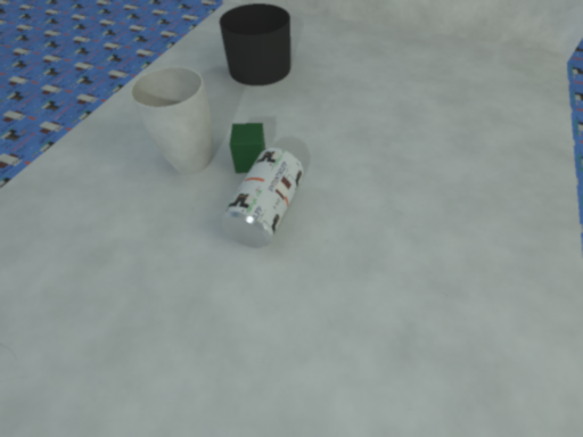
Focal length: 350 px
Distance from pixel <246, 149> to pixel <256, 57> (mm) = 227mm
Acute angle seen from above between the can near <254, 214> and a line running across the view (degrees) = 69°
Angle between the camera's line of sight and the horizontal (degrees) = 53°
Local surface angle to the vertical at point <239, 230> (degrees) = 0°
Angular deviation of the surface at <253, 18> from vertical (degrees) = 1°
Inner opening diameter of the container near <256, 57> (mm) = 122mm
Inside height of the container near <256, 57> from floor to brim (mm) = 92mm
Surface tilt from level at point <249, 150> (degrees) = 90°
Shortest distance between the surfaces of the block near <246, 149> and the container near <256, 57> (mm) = 182mm
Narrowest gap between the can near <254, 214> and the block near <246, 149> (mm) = 7mm
